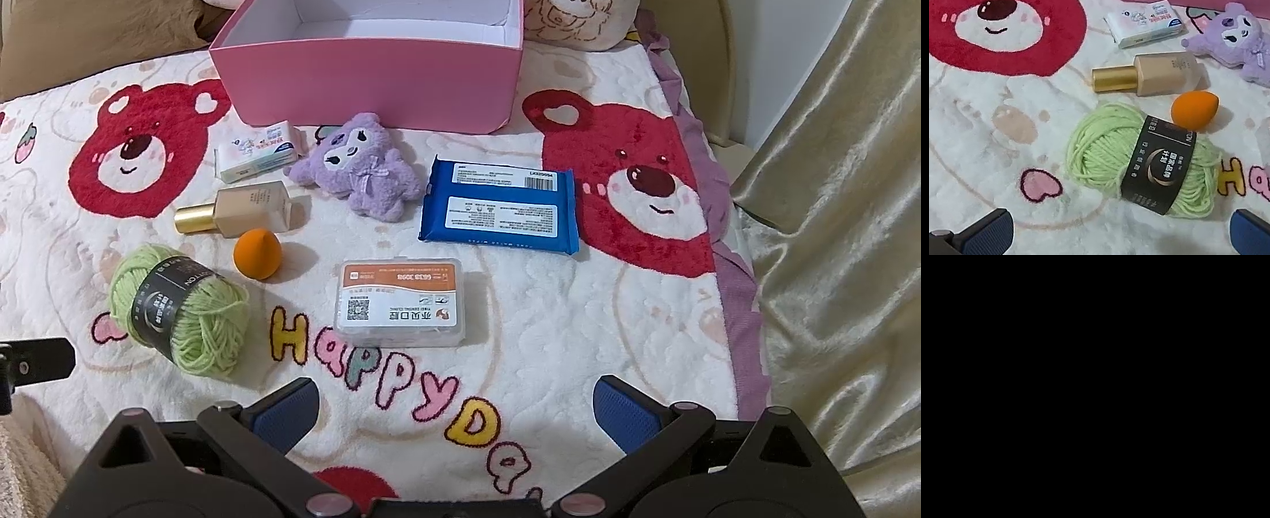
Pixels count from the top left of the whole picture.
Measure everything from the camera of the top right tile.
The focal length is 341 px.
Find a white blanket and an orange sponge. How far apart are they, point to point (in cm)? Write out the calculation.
White blanket: pixel (932, 135), depth ~ 31.3 cm
Orange sponge: pixel (1194, 107), depth ~ 30.9 cm
Gap in the image plane ~ 26.3 cm
Depth gap = 31.3 - 30.9 = 0.4 cm
Total distance = sqrt(gap in the image plane**2 + depth gap**2) = sqrt(26.3**2 + 0.4**2) = 26.3 cm
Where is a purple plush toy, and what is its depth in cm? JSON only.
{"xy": [1240, 44], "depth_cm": 35.8}
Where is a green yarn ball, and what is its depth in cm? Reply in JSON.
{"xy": [1147, 162], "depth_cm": 25.4}
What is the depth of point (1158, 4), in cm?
38.6
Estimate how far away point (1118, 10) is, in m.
0.386
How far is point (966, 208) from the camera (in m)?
0.285
